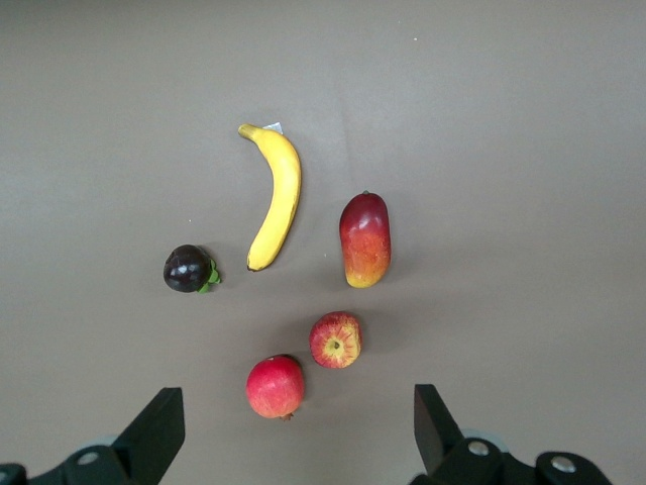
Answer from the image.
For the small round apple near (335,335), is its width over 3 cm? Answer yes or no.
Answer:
Yes
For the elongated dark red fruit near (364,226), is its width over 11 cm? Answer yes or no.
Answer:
No
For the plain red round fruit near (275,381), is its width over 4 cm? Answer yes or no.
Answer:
Yes
